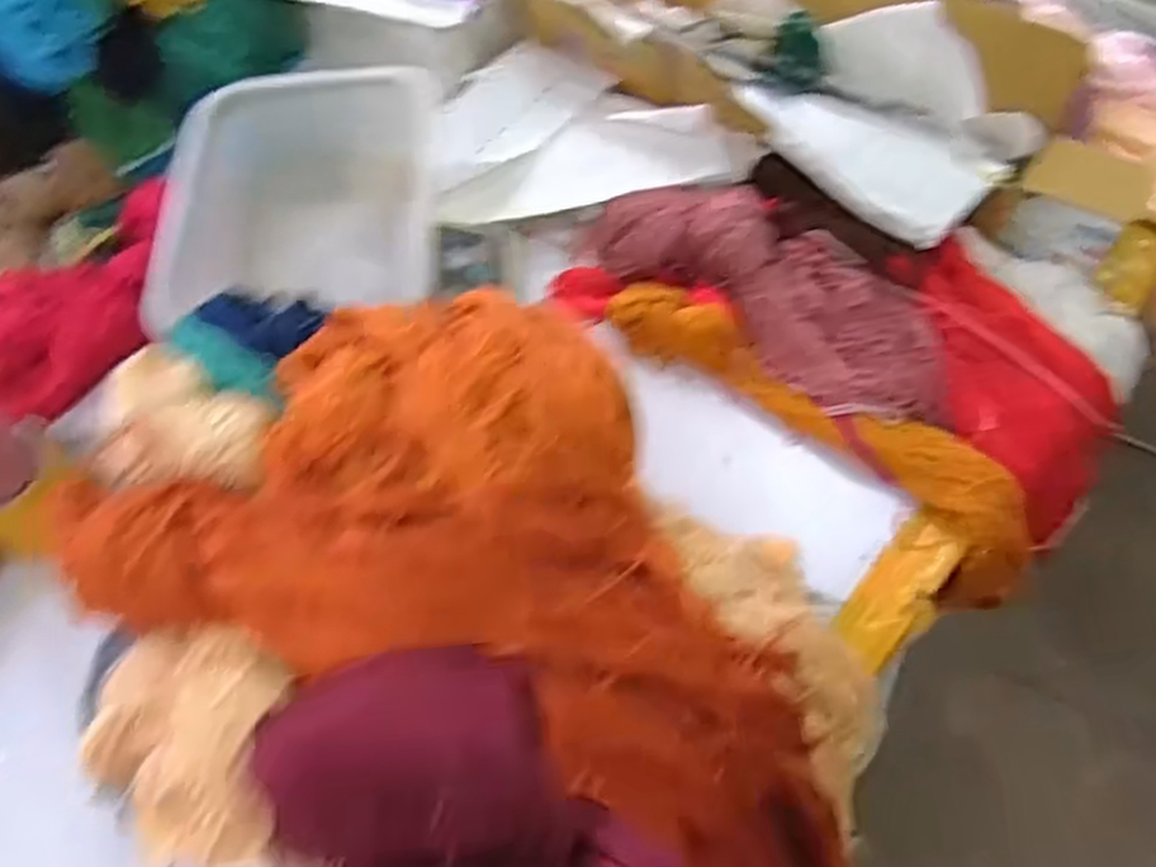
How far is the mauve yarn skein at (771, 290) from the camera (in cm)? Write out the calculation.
Edges: (605, 204), (944, 417)
True size ≈ 32.6 cm
Size in pixels = √((944 − 605)² + (417 − 204)²) = 400 px
Focal length ≈ 980 px
Distance = focal length × true size ÷ size in pixels = 980 × 32.6 ÷ 400 = 79.9 cm
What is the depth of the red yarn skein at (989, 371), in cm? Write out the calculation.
Edges: (896, 257), (1078, 505)
True size ≈ 24.1 cm
Size in pixels = √((1078 − 896)² + (505 − 257)²) = 308 px
Distance = focal length × true size ÷ size in pixels = 980 × 24.1 ÷ 308 = 76.7 cm
